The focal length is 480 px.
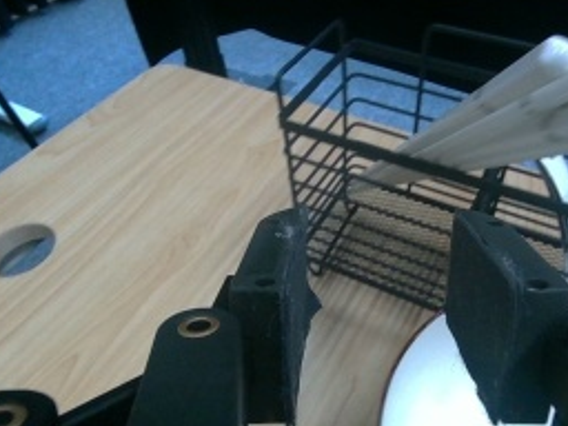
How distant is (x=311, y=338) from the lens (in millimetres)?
292

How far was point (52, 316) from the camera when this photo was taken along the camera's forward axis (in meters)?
0.325

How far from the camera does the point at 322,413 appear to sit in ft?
0.851

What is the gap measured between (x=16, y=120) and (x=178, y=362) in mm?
1361

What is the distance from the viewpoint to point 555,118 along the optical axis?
0.122 m

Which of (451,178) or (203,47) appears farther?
(203,47)

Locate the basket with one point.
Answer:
[353, 189]

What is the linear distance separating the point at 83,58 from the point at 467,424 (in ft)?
6.391

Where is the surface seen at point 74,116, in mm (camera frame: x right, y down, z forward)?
(-649, -299, 1593)

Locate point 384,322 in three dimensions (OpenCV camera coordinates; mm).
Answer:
(63, 69, 293)

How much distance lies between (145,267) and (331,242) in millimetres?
131

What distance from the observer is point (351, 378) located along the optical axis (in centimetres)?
27.1

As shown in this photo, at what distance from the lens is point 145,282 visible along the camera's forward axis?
33.6 cm

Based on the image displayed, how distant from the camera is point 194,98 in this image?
483mm

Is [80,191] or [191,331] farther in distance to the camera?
[80,191]

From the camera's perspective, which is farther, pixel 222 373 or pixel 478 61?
pixel 478 61

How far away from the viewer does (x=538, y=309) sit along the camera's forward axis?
0.070 m

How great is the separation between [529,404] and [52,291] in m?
0.328
